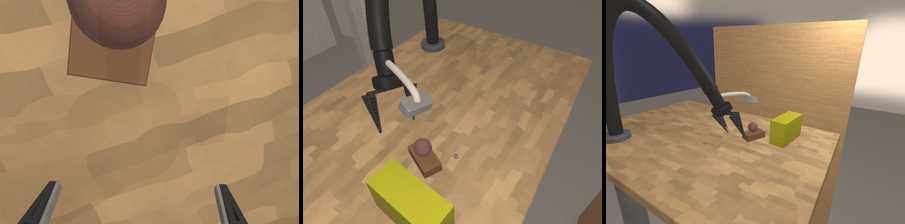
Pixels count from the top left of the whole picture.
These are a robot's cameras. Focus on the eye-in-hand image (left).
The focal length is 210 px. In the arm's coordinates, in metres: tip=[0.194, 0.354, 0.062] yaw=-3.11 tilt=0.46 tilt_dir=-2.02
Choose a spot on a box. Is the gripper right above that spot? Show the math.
Box: at (108, 60)
Going straight down, the gripper lands at: (128, 146)
Gap right in the picture ≈ -0.011 m
Gap up in the picture ≈ 0.063 m
Picture right, in the arm's axes = (cos(yaw), sin(yaw)) = (cos(-3.11), sin(-3.11)) = (-1.000, -0.032)
Picture up, in the arm's axes = (-sin(yaw), cos(yaw)) = (0.032, -1.000)
Move = gap right · picture right + gap up · picture up = -0.011 · (-1.000, -0.032) + 0.063 · (0.032, -1.000) = (0.013, -0.063) m
New position = tip + move = (0.194, 0.354) + (0.013, -0.063) = (0.207, 0.291) m
Length of the move = √(0.013² + (-0.063)²) = 0.064 m
Lined up (within 0.02 m)? 0.064 ≥ 0.02, so no
